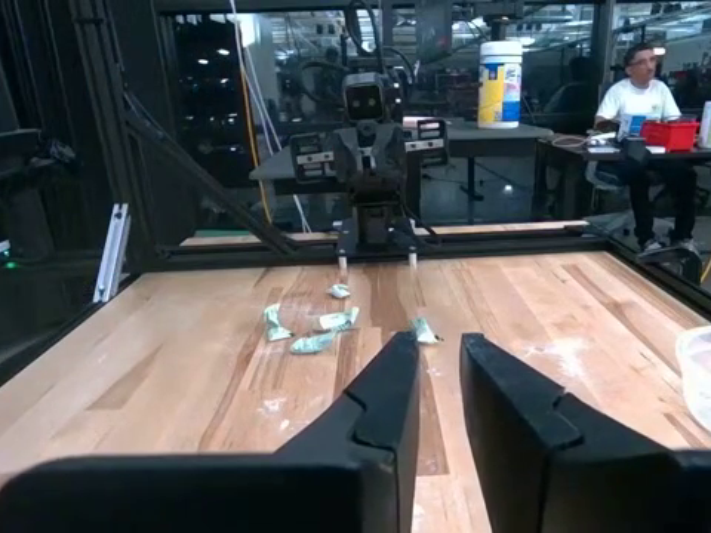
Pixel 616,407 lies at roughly 14.8 inches from the camera.
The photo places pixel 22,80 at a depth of 87.5 inches.
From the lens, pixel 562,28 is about 122.1 inches away.
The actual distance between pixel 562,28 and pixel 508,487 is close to 145.8 inches.
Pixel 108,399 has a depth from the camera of 17.7 inches.
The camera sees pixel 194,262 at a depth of 30.5 inches.
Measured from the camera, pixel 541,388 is 2.9 inches away.
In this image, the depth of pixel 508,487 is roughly 2.8 inches.
